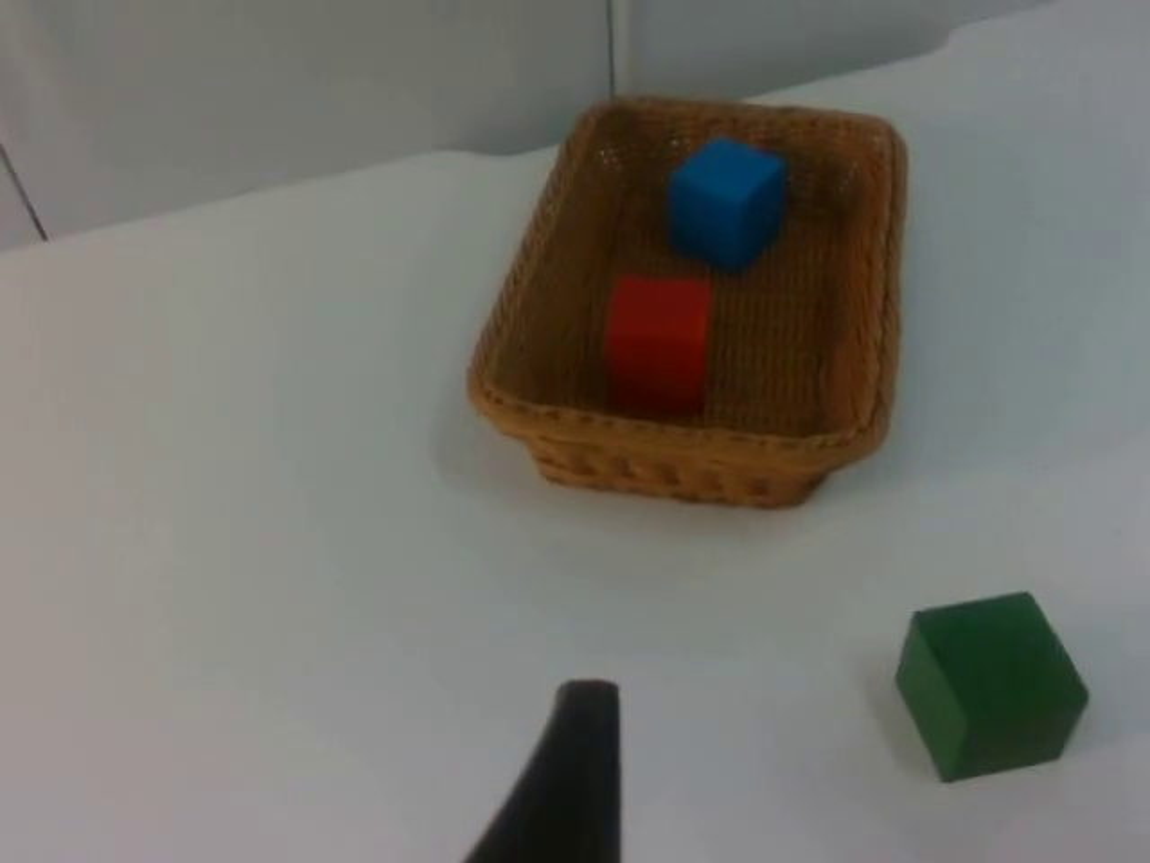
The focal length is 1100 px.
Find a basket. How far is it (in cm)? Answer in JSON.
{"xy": [804, 324], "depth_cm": 61.6}
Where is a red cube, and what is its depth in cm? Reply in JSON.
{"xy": [656, 315], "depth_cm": 54.4}
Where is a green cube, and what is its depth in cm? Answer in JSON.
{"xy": [992, 691], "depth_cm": 41.1}
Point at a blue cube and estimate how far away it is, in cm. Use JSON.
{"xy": [728, 189], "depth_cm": 61.8}
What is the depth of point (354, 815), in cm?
44.1
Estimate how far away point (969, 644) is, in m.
0.424
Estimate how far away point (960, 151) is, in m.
0.744
